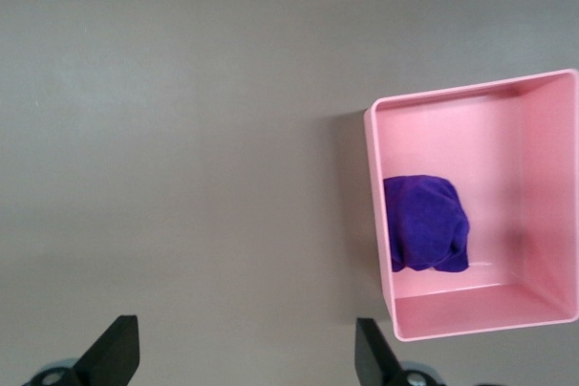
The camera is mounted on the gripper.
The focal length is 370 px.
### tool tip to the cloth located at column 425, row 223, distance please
0.416 meters

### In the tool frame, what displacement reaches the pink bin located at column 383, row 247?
right 0.159 meters, then down 0.055 meters, then forward 0.328 meters

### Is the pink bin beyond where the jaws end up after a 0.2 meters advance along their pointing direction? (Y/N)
Y

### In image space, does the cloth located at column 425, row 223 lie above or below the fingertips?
above

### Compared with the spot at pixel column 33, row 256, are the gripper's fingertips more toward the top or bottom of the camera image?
bottom

